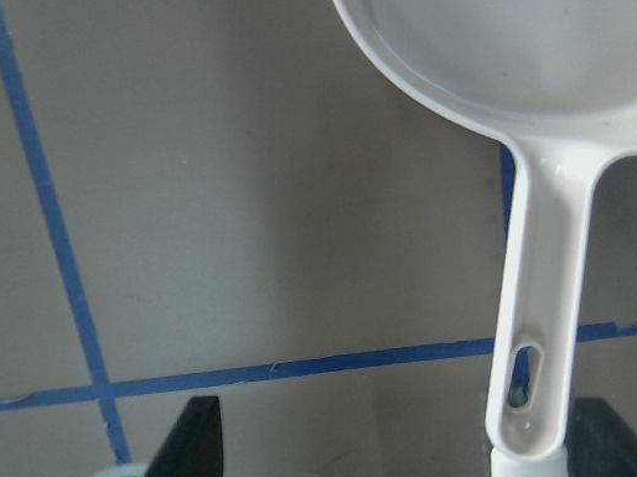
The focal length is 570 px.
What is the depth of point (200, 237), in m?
0.293
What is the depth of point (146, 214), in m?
0.288
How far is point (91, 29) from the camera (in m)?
0.265
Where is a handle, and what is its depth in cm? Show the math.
Location: (558, 174)
Opposite edges: (529, 458), (563, 144)
Size in pixels = √((563 − 529)² + (458 − 144)²) = 316 px
Real size ≈ 13.3 cm
Distance from the camera = focal length × real size / size in pixels = 570 × 13.3 / 316 = 24.0 cm
